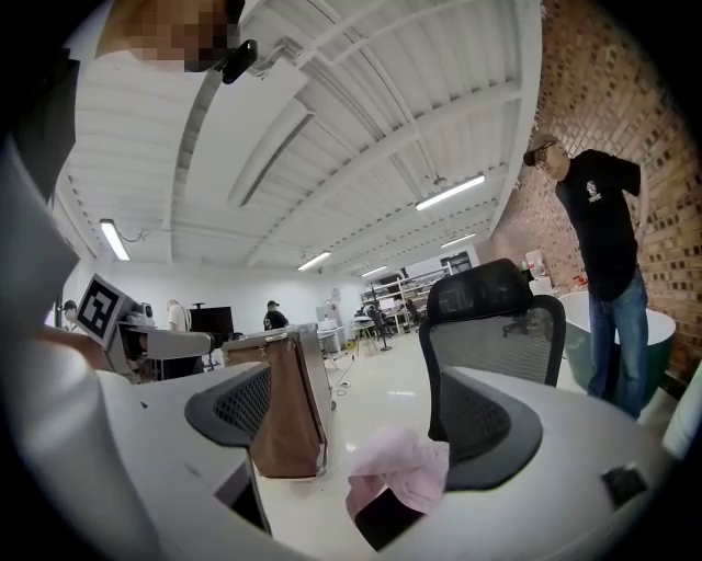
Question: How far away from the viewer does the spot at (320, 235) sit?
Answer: Roughly 3683 millimetres.

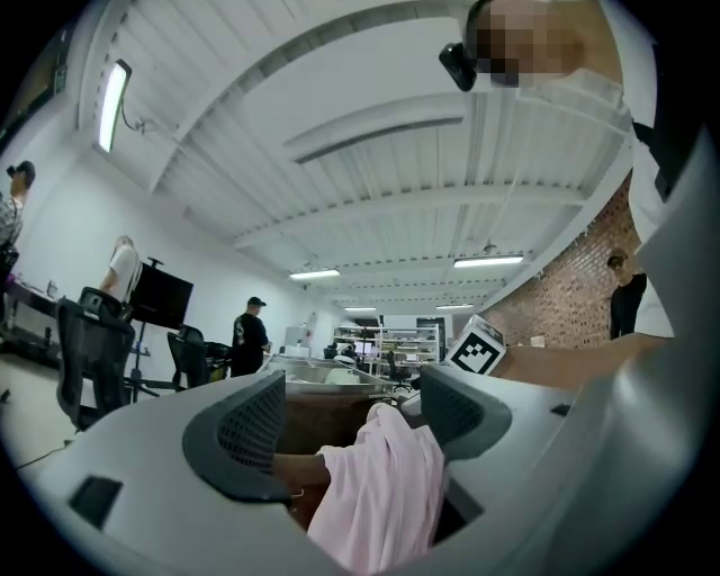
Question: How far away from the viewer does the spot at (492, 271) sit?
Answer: Roughly 3532 millimetres.

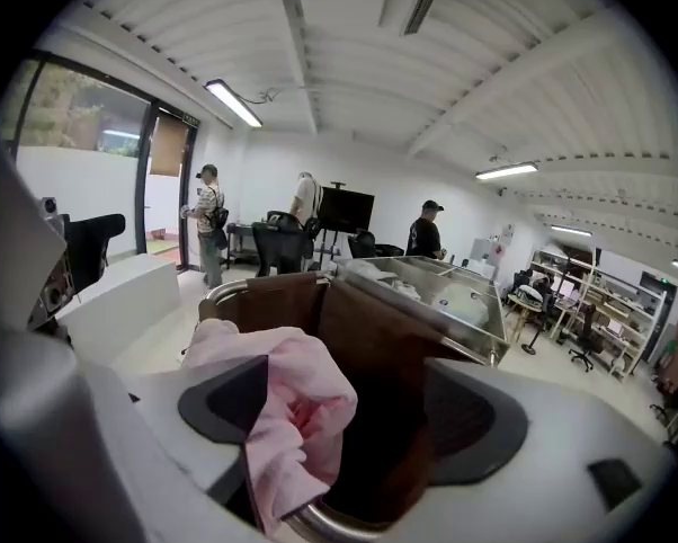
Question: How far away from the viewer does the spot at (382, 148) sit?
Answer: Roughly 2797 millimetres.

